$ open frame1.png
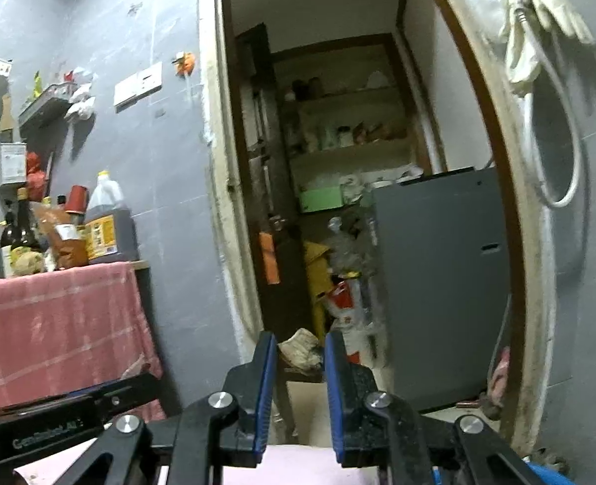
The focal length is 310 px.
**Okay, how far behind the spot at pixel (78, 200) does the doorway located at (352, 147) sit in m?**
1.171 meters

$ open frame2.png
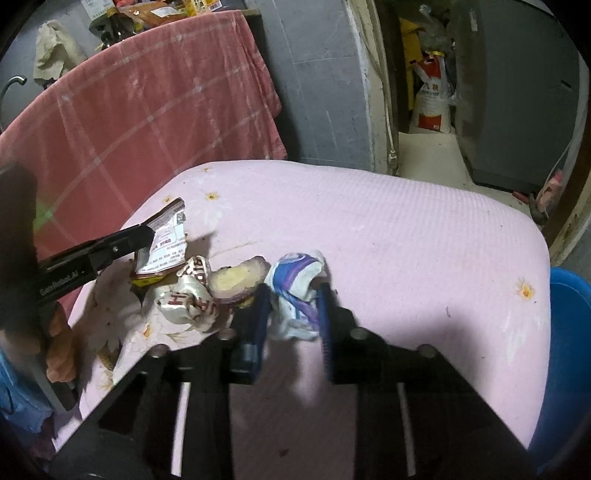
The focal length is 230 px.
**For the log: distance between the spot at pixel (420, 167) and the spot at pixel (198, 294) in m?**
1.090 meters

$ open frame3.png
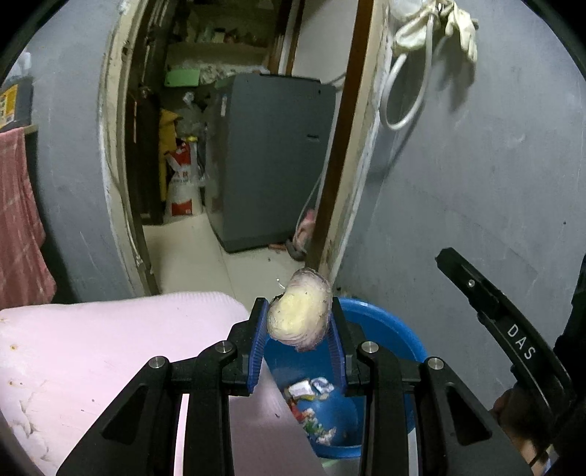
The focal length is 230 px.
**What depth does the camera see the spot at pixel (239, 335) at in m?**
0.088 meters

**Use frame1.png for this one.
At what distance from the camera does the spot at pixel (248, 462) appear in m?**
0.061 meters

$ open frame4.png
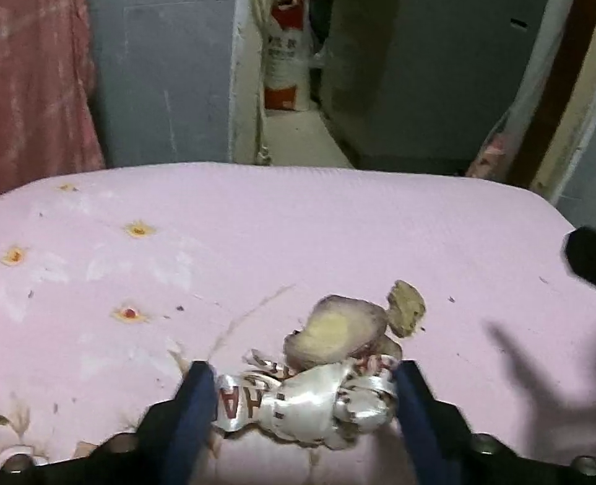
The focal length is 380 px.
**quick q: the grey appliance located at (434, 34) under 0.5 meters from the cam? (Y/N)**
N

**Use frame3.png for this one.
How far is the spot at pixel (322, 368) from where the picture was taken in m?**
0.452 meters

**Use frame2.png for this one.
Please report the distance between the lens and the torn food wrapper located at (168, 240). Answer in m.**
0.160 meters

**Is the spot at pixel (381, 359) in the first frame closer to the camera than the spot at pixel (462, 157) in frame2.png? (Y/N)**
N

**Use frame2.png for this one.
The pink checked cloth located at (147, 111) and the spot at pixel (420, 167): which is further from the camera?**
the spot at pixel (420, 167)

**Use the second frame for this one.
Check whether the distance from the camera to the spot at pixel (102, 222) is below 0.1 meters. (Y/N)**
N

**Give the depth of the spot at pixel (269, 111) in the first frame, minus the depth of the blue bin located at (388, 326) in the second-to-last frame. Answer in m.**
1.146 meters

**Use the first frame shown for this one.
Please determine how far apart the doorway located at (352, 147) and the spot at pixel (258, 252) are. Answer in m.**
1.350 meters

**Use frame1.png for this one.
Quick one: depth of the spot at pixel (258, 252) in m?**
0.776 meters

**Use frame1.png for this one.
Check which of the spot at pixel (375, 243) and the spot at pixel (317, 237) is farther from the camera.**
the spot at pixel (317, 237)

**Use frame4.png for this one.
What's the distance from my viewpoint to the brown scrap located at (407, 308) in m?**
0.166 meters

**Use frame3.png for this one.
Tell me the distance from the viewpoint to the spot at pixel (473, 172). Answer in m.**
0.431 meters

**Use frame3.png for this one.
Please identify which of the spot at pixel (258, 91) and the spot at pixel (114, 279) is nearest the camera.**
the spot at pixel (114, 279)

